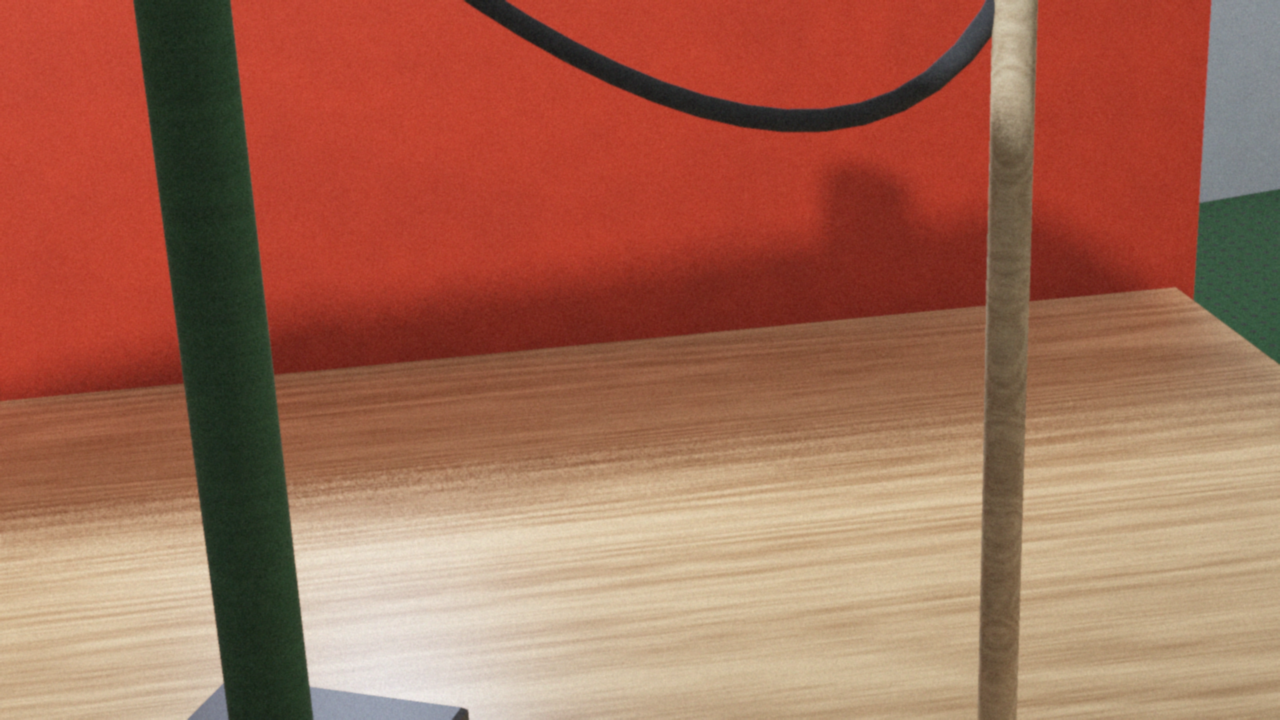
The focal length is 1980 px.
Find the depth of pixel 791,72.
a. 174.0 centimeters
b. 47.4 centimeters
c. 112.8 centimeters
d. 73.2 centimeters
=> c. 112.8 centimeters
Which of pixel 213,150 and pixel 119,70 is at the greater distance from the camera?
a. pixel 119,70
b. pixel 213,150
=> a. pixel 119,70
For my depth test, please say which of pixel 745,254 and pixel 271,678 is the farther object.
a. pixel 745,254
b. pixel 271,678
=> a. pixel 745,254
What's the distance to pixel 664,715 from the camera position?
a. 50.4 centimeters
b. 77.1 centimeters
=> b. 77.1 centimeters
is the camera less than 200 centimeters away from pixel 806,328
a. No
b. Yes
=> b. Yes
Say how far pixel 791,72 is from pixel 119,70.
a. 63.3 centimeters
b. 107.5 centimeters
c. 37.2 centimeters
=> c. 37.2 centimeters
